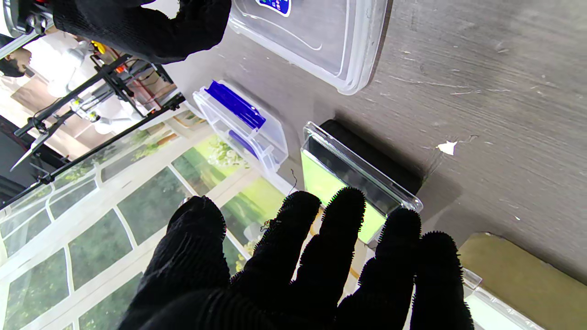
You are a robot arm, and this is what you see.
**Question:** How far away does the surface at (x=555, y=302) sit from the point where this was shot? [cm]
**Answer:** 19.2

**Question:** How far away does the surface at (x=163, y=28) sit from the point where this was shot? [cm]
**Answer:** 22.0

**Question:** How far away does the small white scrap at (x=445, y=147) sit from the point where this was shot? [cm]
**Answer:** 20.6

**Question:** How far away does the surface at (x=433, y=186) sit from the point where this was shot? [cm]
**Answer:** 25.4

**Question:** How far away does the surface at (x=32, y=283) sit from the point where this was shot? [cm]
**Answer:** 67.3

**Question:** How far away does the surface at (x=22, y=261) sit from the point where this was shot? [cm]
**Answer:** 73.6

